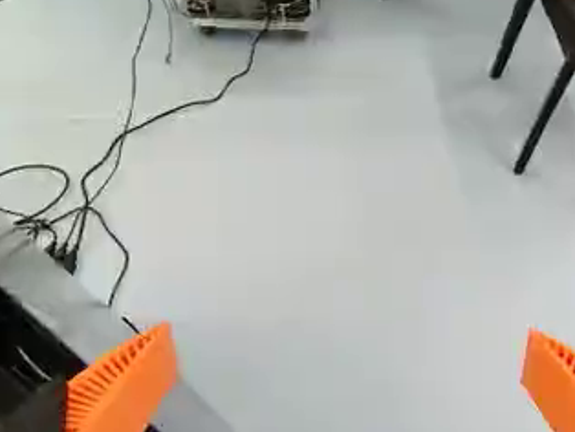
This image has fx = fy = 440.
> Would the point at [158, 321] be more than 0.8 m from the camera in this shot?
yep
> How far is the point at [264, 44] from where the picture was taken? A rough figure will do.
roughly 1.6 m
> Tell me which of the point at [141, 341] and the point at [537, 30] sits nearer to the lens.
the point at [141, 341]
